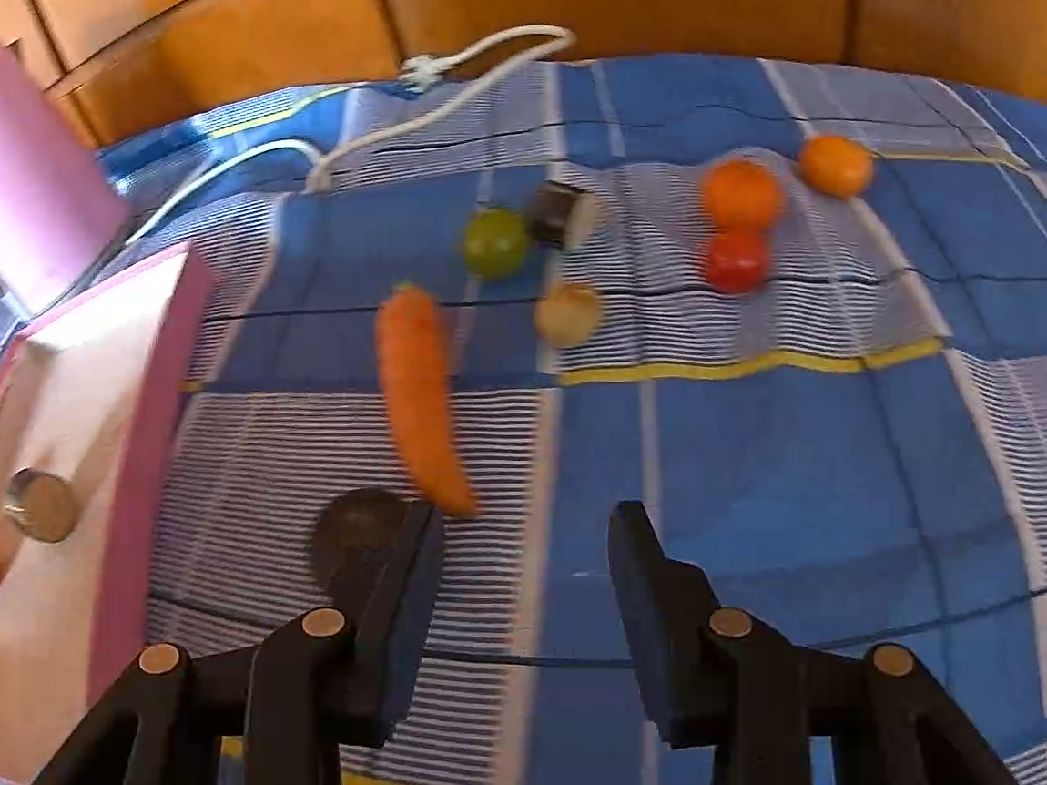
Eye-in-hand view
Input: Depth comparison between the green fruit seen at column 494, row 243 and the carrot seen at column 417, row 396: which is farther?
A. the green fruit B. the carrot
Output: A
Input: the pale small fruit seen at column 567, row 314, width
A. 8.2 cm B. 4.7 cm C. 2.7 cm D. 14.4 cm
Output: C
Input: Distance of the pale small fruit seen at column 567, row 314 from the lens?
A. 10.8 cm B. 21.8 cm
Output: B
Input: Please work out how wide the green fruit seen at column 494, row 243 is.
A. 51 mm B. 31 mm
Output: B
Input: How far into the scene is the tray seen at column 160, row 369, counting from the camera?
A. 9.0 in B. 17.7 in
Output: A
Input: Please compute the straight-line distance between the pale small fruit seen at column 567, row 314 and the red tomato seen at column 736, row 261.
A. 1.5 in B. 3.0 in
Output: B
